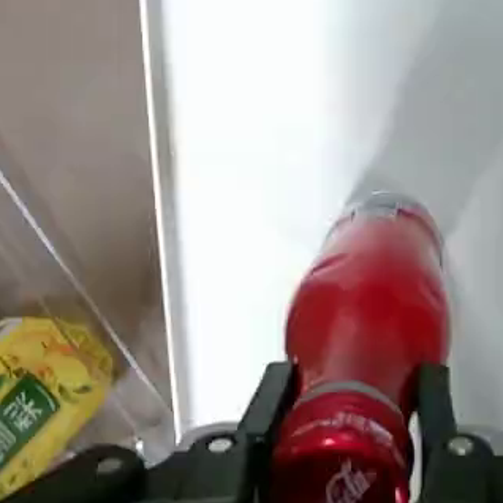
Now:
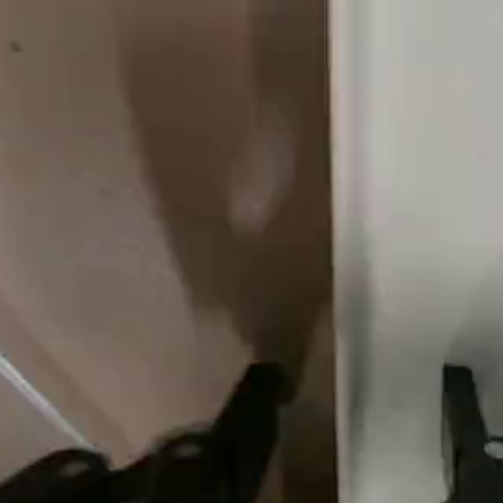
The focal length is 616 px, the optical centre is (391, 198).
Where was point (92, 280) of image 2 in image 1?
[31, 112]
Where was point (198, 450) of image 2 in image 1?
on the gripper
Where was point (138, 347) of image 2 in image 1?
[54, 154]
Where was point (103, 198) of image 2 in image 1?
[38, 64]
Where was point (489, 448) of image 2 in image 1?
on the gripper
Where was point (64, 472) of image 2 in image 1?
on the gripper
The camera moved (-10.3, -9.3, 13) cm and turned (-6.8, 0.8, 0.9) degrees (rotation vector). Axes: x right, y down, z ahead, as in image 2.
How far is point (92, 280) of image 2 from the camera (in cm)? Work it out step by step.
Match in image 1: (31, 112)
Lens distortion: small
With the camera's turn undone = (31, 112) rotated by (6.8, -0.8, -0.9) degrees = (9, 41)
Parallax in y = 41 - 280 = -239 px
Pixels from centre = 41 - 198 = -157 px
Depth = (focal length * move down - pixels from centre * move ahead) / parallax = (616 * (-9.3) - (-157) * 13) / (-239) = (-5728.8 - (-2041)) / (-239) = -3687.8 / (-239) = 15.4 cm
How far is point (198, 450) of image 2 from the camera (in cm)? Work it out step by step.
Match in image 1: it moves with the camera, so can't triangulate
Depth by eye ≈ 10.7 cm
